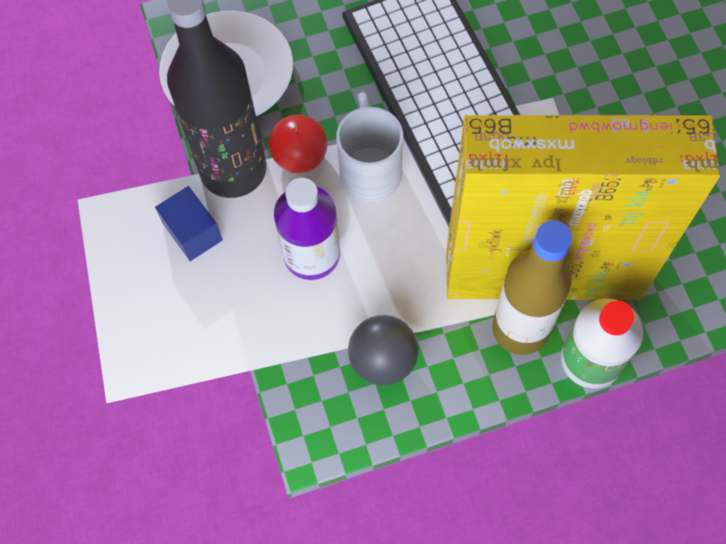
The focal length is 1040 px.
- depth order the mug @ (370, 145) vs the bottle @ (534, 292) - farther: mug
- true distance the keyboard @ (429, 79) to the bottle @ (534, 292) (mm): 354
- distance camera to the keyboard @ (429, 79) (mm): 1184
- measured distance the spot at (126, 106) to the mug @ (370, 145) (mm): 1248
